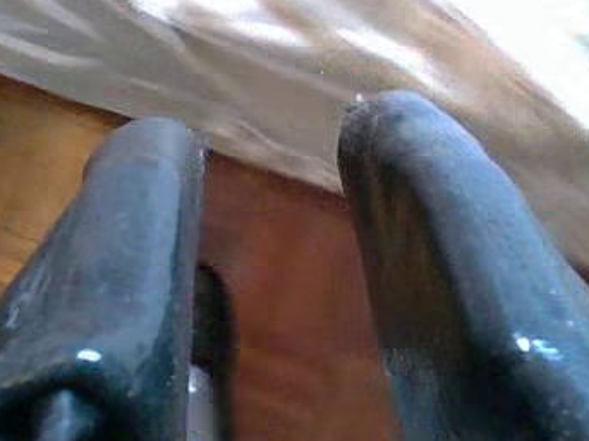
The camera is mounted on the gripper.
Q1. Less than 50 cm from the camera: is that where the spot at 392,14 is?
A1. Yes

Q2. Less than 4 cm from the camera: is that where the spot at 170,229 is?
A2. No

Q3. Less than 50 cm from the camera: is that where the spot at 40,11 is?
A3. Yes

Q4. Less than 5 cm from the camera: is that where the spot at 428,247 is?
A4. No

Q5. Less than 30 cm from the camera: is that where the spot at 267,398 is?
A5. No

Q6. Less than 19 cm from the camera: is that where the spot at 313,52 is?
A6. No

